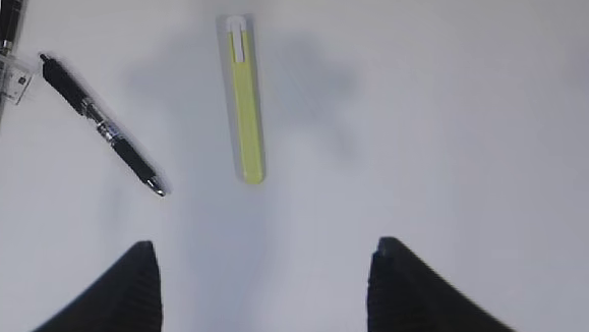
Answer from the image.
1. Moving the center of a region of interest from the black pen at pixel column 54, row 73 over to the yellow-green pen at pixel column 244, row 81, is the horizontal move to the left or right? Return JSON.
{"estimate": "right"}
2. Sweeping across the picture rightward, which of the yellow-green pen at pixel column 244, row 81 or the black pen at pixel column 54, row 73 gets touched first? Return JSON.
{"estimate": "the black pen"}
